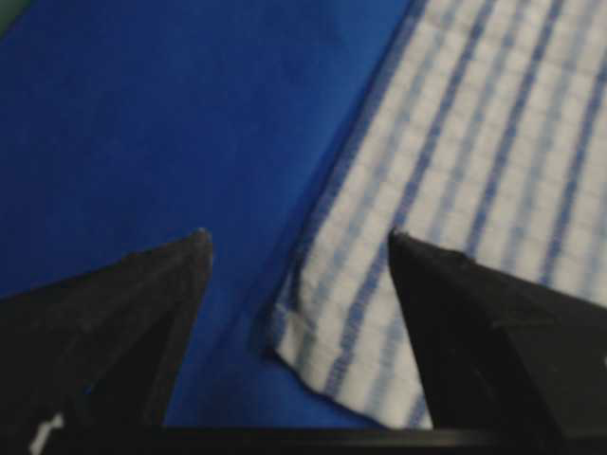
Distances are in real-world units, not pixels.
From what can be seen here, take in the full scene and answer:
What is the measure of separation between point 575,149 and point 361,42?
0.317 ft

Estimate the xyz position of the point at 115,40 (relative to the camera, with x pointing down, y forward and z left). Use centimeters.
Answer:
(-8.0, 26.3, 7.7)

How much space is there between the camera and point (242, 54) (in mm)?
257

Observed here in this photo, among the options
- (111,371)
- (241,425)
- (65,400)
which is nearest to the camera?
(65,400)

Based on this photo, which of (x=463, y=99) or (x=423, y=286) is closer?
(x=423, y=286)

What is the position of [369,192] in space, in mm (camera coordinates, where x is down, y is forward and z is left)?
(-12, 227, -29)

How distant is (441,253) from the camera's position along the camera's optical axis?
0.137m

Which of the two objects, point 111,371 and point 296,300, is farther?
point 296,300

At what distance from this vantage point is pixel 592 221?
217mm

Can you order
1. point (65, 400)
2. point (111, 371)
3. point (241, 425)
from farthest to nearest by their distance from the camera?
point (241, 425) > point (111, 371) > point (65, 400)

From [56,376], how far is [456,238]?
0.161 metres

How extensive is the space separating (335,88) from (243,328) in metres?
0.106

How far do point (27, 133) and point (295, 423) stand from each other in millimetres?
156

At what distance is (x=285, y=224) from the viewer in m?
0.223

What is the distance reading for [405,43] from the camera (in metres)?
0.256

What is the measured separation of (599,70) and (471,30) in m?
0.054

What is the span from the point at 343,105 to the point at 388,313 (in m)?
0.088

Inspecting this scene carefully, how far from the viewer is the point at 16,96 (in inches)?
9.87

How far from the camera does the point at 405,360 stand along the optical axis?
20.0 cm

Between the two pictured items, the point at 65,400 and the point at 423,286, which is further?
the point at 423,286

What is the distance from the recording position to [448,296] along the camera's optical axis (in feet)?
0.380

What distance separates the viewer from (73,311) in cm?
9.9

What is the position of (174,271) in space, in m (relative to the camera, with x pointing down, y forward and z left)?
(0.011, 0.134, 0.026)
